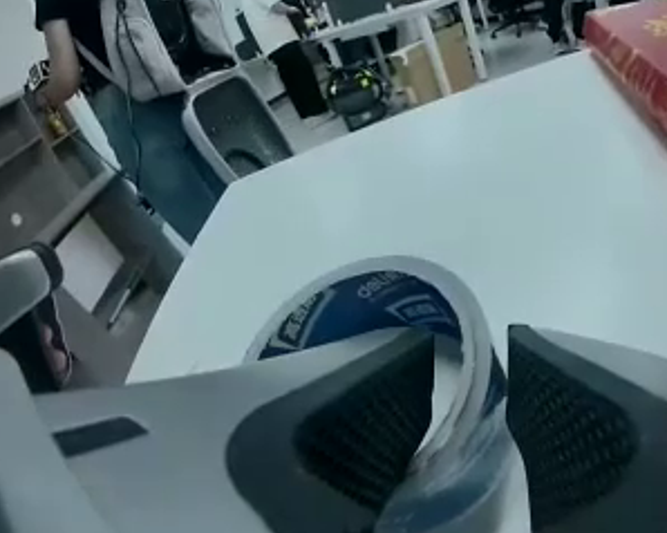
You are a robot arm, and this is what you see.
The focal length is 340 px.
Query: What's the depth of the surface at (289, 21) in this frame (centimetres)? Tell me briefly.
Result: Estimated at 259.3 cm.
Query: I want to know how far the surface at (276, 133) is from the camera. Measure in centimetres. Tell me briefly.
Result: Around 107.1 cm.
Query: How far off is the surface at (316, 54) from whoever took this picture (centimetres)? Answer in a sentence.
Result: The camera is 332.8 cm from the surface at (316, 54).
